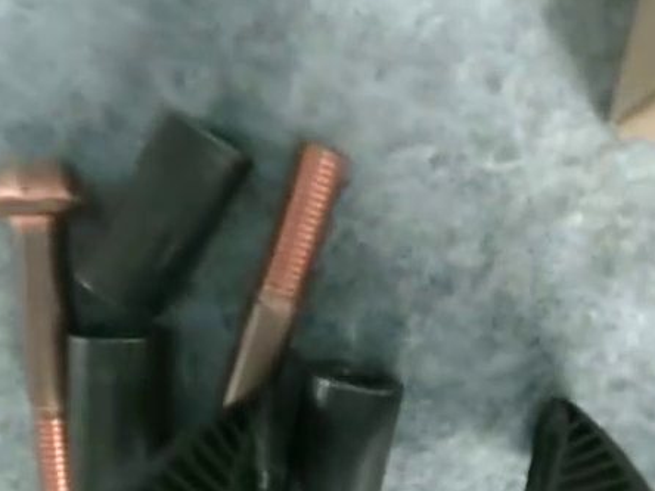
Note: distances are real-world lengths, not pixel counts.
How far would I have to move to get from point (258, 409) to point (430, 361) in a straight line? Reply in plain English.
The 3D distance between point (258, 409) and point (430, 361) comes to 31 millimeters.
Please estimate how far point (64, 143) lies from point (81, 364). Reply in plain English.
Point (64, 143) and point (81, 364) sit about 42 millimeters from each other.
What's the 3D distance point (140, 242) to point (62, 363)? Reply in plain English.
Taking depth into account, point (140, 242) and point (62, 363) are 29 millimeters apart.
Guess how far point (258, 409) is from the lens. Reply in plain English.
Along the camera's viewing axis, point (258, 409) is 115 millimeters out.
